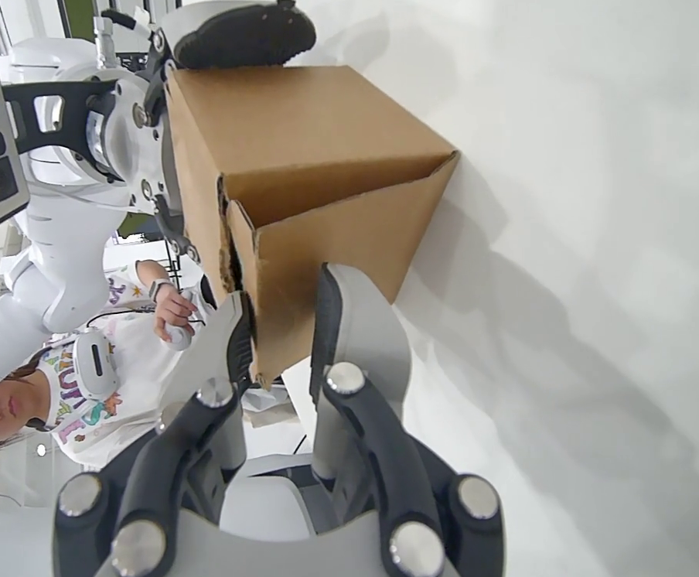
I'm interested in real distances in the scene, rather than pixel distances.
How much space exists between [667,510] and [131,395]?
0.913 meters

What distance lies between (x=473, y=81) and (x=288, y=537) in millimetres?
539

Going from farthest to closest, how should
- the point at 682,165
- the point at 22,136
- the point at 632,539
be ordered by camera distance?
the point at 22,136 > the point at 632,539 > the point at 682,165

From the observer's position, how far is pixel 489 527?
2.58 inches

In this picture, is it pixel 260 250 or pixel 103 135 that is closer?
pixel 260 250

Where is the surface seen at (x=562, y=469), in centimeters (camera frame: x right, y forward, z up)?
(6.1, 11.0, -5.2)

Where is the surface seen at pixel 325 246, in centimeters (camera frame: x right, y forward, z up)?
(-0.8, 11.1, 1.3)

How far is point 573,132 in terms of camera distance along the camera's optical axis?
87mm

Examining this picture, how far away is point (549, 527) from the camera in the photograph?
0.119 meters

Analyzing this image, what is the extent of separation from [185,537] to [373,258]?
9.9 cm

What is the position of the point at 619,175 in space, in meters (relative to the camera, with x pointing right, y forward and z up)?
(0.056, 0.081, 0.024)

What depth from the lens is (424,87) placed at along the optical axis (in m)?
0.124

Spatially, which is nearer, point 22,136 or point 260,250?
point 260,250

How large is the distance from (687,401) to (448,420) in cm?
8.7

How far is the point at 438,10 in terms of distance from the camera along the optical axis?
0.364ft

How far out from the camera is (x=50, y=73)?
0.748 feet

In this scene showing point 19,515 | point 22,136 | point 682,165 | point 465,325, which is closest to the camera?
point 682,165

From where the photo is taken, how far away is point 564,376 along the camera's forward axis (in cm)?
10.4

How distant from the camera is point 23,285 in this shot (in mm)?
404

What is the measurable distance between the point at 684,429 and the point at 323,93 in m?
0.140

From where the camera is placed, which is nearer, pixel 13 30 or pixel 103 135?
pixel 103 135

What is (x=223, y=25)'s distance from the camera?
0.121 metres

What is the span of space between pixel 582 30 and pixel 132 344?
0.927 meters
